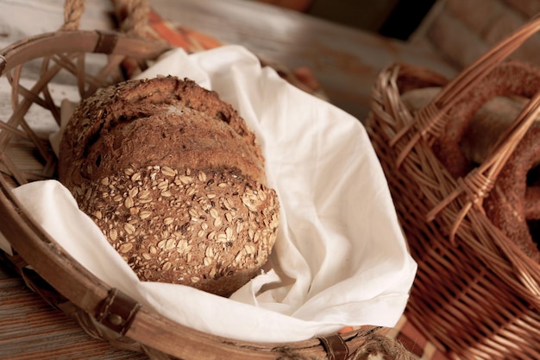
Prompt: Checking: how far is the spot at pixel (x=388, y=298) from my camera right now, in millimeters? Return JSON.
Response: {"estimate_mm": 703}

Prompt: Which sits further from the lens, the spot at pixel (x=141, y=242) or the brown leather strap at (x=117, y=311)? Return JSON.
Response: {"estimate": "spot at pixel (x=141, y=242)"}

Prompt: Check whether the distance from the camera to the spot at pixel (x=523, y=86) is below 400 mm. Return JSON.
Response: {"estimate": false}

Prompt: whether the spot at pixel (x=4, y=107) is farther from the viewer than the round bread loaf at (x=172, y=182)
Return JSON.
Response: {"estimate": true}

